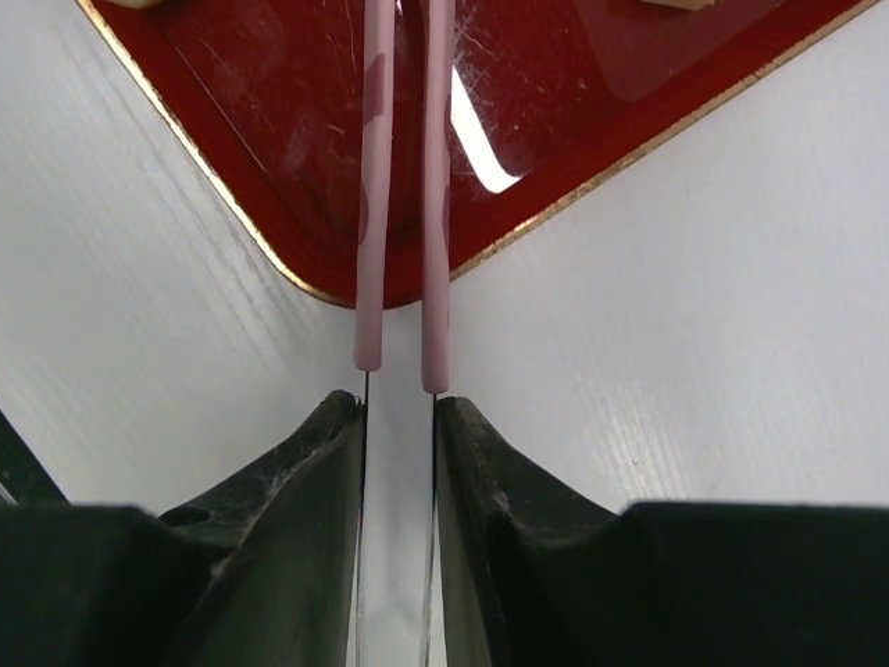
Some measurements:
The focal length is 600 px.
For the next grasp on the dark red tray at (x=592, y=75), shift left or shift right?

right

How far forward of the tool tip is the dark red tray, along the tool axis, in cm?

6.8 cm

